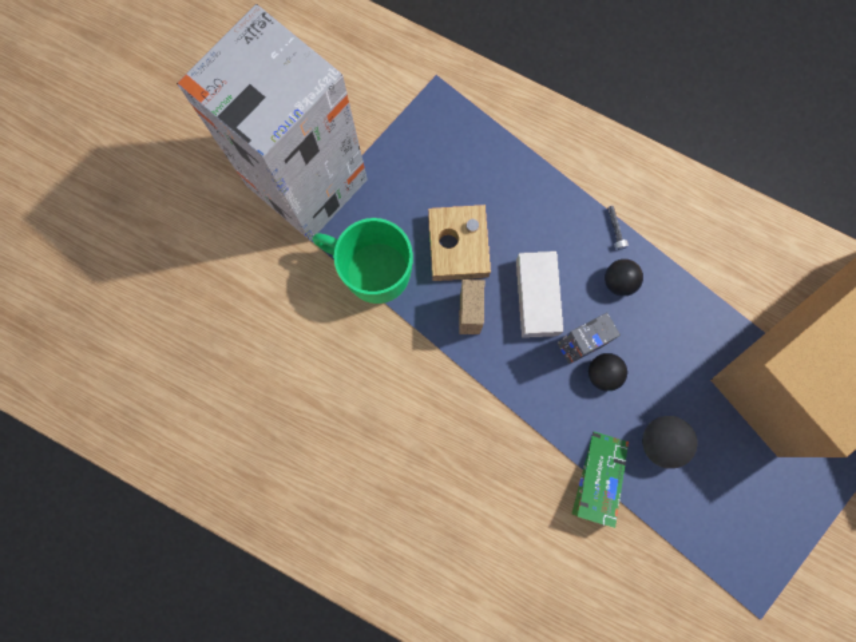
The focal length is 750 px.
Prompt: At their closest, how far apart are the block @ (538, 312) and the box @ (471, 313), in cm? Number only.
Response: 4.4

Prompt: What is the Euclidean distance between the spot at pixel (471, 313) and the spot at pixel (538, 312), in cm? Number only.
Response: 8.6

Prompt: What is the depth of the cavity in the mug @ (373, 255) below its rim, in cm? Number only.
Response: 7.2

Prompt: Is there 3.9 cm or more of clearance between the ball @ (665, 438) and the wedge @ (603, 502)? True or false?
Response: false

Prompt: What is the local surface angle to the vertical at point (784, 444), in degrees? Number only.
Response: 0

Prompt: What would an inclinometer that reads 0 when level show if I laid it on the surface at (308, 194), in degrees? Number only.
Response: 90

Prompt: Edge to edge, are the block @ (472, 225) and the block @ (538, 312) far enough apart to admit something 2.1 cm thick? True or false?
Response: true

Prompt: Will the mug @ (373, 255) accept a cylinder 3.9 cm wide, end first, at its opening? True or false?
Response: true

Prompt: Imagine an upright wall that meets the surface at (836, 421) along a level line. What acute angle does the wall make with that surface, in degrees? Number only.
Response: 90

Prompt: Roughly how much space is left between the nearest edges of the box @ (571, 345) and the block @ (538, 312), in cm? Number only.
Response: 0.7

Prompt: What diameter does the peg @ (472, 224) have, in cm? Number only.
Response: 1.4

